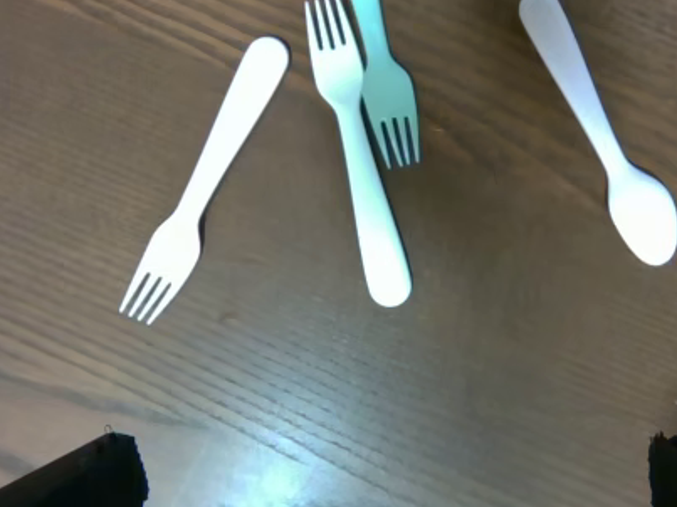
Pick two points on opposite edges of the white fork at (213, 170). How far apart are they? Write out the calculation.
True size ≈ 16.3 cm
Endpoints: (139, 319), (278, 41)
Apparent size = √((278 - 139)² + (319 - 41)²) = 311 px
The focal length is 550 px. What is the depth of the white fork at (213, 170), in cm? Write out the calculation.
Distance from the camera = focal length · true size / apparent size = 550 · 16.3 / 311 = 28.8 cm
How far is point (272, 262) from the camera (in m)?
0.287
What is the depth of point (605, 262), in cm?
29.0
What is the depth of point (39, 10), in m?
0.286
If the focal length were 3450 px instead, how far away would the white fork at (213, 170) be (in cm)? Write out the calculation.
Distance from the camera = focal length · true size / apparent size = 3450 · 16.3 / 311 = 180.8 cm
